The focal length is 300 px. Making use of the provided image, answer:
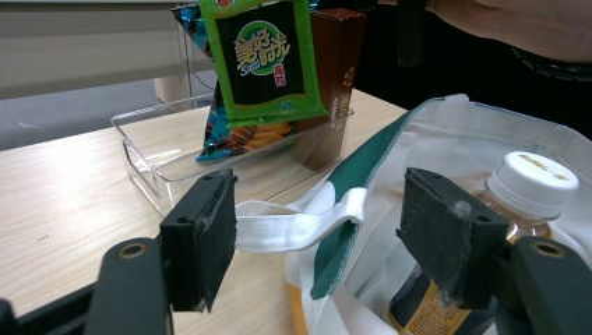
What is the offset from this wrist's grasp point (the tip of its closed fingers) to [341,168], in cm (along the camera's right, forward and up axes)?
(2.7, 13.3, 0.7)

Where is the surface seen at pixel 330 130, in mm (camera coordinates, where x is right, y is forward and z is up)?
(43, 385, 47)

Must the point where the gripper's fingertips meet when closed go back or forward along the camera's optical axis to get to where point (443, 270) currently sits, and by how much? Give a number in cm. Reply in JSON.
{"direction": "back", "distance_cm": 3.4}

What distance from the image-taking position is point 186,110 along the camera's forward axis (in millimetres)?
423

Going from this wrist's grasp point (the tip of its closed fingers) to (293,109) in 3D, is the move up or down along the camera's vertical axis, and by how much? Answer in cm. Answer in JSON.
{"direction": "up", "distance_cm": 6.9}

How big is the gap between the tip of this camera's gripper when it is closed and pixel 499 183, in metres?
0.093

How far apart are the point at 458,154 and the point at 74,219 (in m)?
0.398

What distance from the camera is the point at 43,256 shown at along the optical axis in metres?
0.273

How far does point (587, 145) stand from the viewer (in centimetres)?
26.6

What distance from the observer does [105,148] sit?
425 mm

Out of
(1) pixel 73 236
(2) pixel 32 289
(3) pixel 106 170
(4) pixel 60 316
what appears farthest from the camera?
(3) pixel 106 170

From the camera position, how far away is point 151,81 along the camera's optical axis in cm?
236.7

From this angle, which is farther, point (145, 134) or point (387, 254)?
point (145, 134)

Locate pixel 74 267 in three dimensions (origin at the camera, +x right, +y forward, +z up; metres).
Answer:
(-0.197, 0.267, -0.089)

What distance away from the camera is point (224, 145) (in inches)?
15.37

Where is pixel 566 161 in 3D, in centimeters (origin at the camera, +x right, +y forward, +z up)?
(25.1, 27.9, 0.6)

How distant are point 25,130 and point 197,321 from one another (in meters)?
2.006

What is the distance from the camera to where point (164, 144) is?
0.431 metres

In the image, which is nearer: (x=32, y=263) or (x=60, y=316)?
(x=60, y=316)

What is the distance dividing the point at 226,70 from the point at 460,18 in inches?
8.44

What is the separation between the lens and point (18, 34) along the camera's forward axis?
1.157 m

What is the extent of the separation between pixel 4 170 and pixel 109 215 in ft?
0.555

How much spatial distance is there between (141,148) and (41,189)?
11.8 cm

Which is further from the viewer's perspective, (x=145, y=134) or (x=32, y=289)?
(x=145, y=134)

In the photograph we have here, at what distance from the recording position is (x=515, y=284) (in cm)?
6.1

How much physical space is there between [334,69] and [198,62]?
60.15 inches

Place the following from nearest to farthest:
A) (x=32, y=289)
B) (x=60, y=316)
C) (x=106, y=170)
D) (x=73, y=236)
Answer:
(x=60, y=316)
(x=32, y=289)
(x=73, y=236)
(x=106, y=170)
